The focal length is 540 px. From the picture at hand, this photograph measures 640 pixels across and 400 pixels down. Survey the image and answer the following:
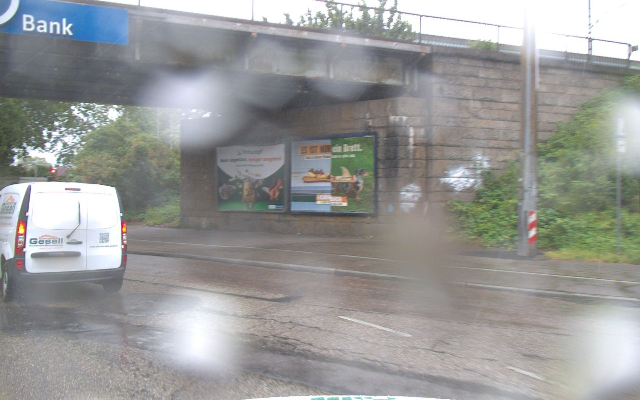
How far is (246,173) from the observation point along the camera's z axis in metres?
21.8

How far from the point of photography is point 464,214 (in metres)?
17.8

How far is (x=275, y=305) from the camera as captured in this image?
8.18 meters

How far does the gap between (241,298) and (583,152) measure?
1321cm

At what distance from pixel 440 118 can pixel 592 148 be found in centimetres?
487

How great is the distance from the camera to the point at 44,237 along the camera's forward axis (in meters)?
7.76

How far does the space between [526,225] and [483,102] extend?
6.15m

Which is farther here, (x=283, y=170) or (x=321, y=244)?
(x=283, y=170)

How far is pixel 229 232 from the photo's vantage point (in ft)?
69.8

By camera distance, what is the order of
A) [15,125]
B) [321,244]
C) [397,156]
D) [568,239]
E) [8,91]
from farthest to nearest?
1. [15,125]
2. [8,91]
3. [397,156]
4. [321,244]
5. [568,239]

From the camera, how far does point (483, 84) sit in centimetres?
1899

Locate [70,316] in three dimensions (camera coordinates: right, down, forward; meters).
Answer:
(-3.72, 1.67, 7.84)

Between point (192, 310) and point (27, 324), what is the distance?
7.42 feet

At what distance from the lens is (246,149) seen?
21841mm

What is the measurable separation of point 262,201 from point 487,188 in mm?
8619

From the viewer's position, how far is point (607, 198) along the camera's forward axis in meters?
15.8

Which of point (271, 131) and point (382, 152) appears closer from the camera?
point (382, 152)

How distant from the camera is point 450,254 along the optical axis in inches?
573

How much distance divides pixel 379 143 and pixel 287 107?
5502 millimetres

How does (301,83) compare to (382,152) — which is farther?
(301,83)

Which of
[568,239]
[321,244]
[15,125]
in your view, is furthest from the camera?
[15,125]

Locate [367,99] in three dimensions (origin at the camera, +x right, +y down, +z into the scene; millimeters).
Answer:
(1614, -3511, 20474)

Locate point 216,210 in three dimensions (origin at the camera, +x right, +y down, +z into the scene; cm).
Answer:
(-463, 58, 2297)
